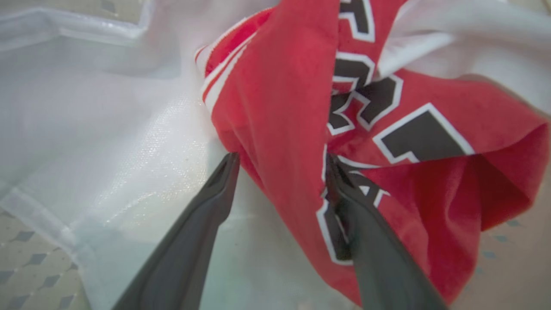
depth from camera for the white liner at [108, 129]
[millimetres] around 121 millimetres
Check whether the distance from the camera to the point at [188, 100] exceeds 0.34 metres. no
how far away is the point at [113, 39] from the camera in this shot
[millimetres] around 103 millimetres
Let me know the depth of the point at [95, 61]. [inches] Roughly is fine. around 4 inches
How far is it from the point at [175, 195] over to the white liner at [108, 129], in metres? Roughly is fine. around 0.06 metres
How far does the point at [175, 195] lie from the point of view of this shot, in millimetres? around 134 millimetres
